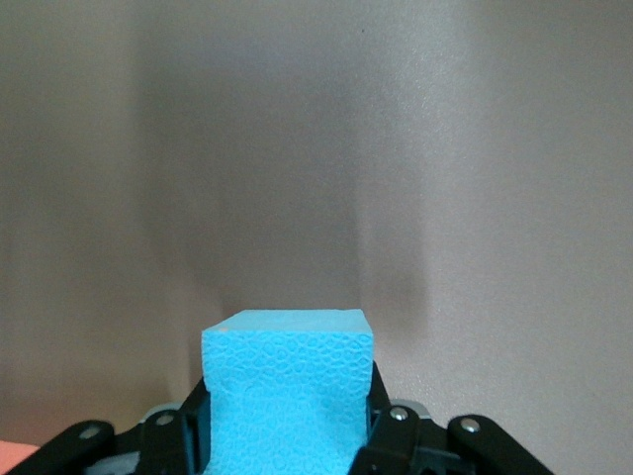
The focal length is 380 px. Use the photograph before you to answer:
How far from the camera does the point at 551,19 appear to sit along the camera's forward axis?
183 millimetres

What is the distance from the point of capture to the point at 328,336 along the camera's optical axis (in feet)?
0.418

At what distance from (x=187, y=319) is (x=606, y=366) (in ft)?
0.662

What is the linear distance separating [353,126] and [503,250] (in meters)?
0.094

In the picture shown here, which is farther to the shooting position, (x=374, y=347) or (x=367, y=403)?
(x=374, y=347)

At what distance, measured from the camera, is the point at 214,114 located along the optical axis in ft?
0.653

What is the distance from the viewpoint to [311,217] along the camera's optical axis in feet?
0.628

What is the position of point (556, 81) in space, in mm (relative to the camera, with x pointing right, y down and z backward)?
(114, -75, -181)

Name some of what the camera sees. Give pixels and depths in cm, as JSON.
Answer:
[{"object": "light blue matte cube", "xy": [288, 391], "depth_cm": 12.8}]

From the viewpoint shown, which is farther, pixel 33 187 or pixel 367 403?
pixel 33 187

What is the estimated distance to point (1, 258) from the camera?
0.686 feet

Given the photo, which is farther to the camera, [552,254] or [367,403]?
[552,254]

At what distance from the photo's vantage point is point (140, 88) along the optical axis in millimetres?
204

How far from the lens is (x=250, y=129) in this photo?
196 millimetres

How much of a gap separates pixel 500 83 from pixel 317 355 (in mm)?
155

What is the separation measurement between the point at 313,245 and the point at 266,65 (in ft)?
0.316

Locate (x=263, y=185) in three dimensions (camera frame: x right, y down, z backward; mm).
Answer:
(-28, -27, -195)

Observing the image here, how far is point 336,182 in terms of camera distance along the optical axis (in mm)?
191
